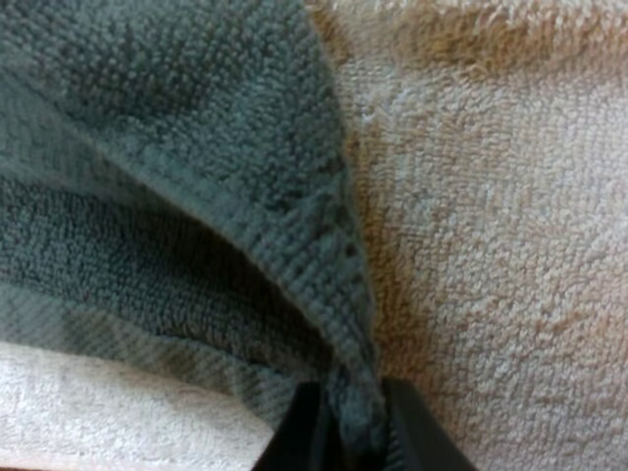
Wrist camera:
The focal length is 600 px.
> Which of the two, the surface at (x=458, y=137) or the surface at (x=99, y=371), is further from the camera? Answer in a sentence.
In terms of distance to the camera, between the surface at (x=458, y=137) and the surface at (x=99, y=371) the larger belongs to the surface at (x=99, y=371).
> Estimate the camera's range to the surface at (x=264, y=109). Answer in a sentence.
Relative to the camera, the surface at (x=264, y=109) sits at a depth of 4.8 in.
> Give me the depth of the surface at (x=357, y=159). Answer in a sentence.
From where the picture was taken, the surface at (x=357, y=159) is about 4.8 in away.
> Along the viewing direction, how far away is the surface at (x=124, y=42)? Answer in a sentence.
The camera's distance to the surface at (x=124, y=42) comes out to 4.6 in.
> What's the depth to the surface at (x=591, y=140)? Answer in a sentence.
Looking through the camera, the surface at (x=591, y=140) is about 4.8 in away.
